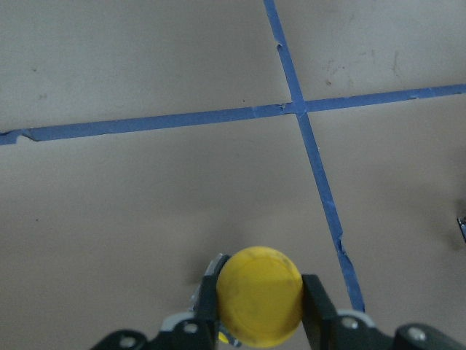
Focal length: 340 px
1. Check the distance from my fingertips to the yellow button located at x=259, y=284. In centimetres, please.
2.0 centimetres
